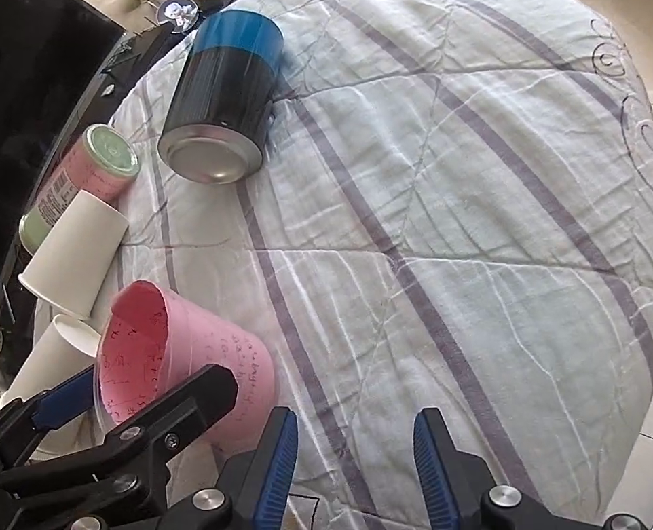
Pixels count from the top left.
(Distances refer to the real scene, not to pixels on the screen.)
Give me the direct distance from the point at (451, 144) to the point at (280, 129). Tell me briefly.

Roughly 11.4 centimetres in a straight line.

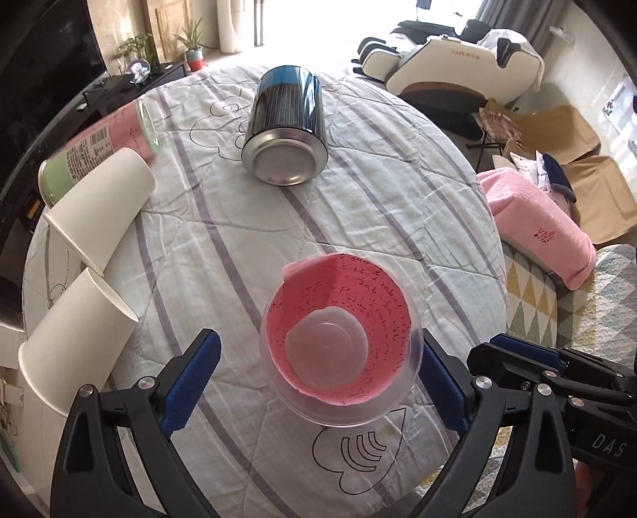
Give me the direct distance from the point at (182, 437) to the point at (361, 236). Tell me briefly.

Roughly 19.2 centimetres in a straight line.

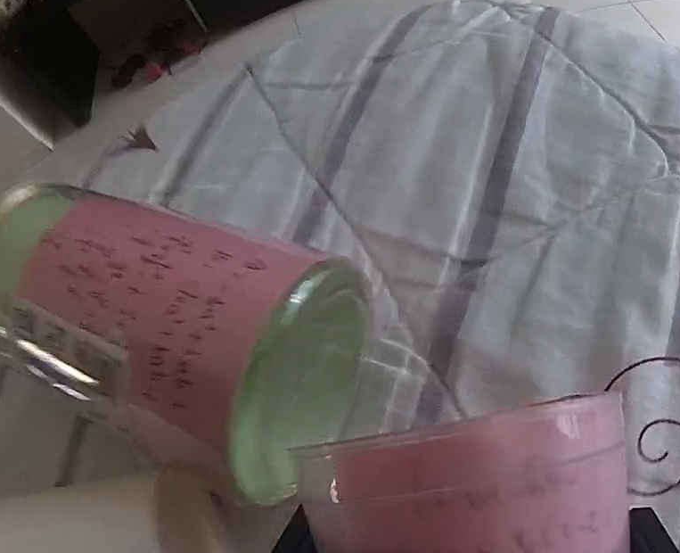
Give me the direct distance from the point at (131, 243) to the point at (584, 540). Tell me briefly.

Roughly 12.1 centimetres in a straight line.

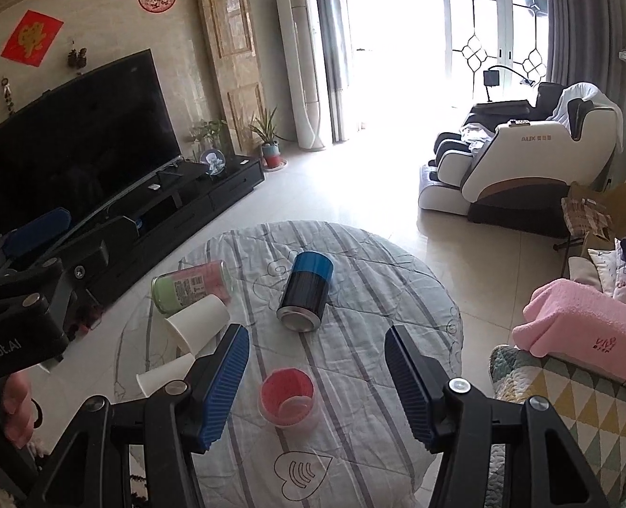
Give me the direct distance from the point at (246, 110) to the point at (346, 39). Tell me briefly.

Roughly 122.7 centimetres in a straight line.

